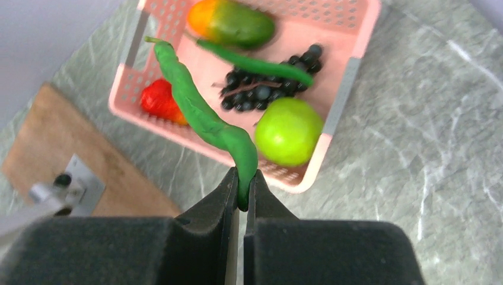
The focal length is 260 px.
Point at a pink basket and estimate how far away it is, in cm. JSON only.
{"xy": [334, 23], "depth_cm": 31.5}
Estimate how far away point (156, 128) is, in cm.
32.1
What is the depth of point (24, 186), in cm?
51.7
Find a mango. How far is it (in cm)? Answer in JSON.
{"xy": [233, 25], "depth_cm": 32.8}
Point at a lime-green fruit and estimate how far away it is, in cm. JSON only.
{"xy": [289, 129], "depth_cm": 27.2}
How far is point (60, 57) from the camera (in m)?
0.503
